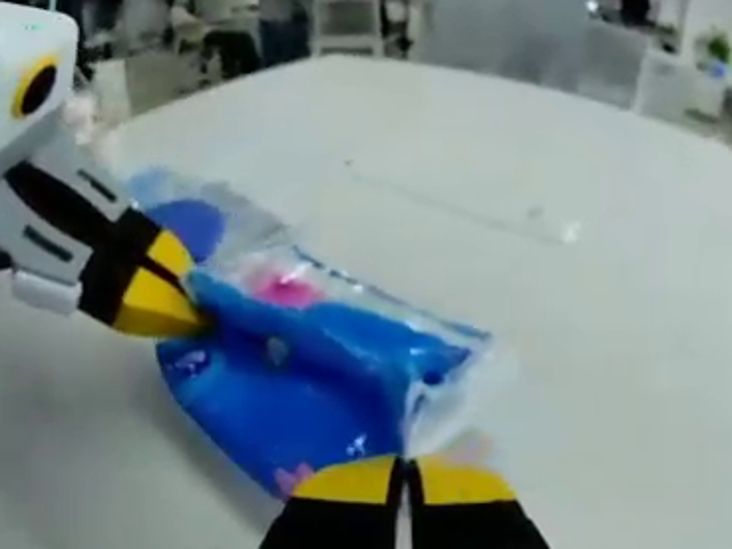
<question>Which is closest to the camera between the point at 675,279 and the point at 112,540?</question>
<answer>Of the point at 675,279 and the point at 112,540, the one in front from the camera's view is the point at 112,540.</answer>
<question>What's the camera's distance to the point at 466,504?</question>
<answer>The point at 466,504 appears at a camera distance of 7.9 cm.</answer>
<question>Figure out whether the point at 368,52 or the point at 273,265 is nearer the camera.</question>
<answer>The nearer to the camera, of the point at 273,265 and the point at 368,52, is the point at 273,265.</answer>
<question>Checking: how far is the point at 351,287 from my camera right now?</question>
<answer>The distance from the camera to the point at 351,287 comes out to 20.0 cm.</answer>
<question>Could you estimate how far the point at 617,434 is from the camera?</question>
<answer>The camera sees the point at 617,434 at a depth of 18.1 cm.</answer>
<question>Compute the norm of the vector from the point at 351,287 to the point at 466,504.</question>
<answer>The point at 351,287 and the point at 466,504 are 13.2 cm apart.</answer>
